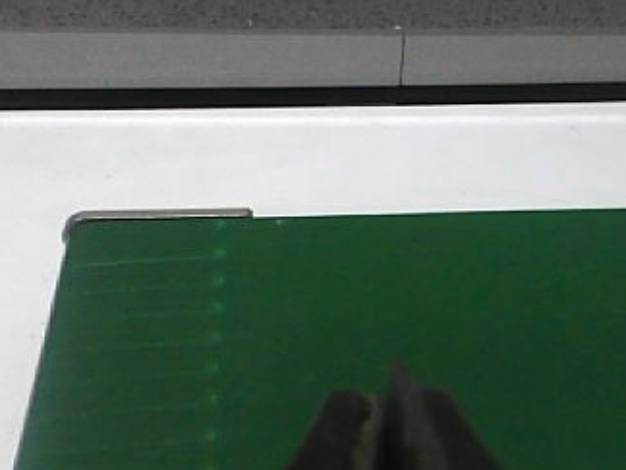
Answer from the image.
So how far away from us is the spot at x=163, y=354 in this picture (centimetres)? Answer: roughly 36.1 centimetres
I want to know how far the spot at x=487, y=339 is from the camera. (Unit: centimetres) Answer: roughly 36.3 centimetres
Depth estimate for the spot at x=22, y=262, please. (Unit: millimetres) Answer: roughly 489 millimetres
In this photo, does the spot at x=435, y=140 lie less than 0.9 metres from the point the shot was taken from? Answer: yes
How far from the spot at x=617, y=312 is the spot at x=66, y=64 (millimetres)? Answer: roughly 355 millimetres
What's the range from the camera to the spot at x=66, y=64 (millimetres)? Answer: roughly 568 millimetres
